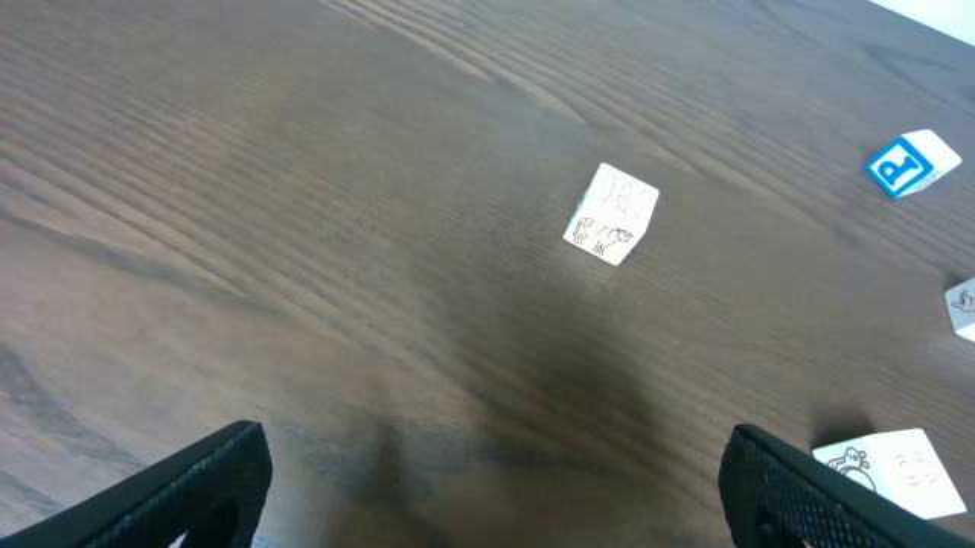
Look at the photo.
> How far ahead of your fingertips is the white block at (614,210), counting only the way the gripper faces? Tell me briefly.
Still 13.8 centimetres.
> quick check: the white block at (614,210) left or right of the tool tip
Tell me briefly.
I'd say right.
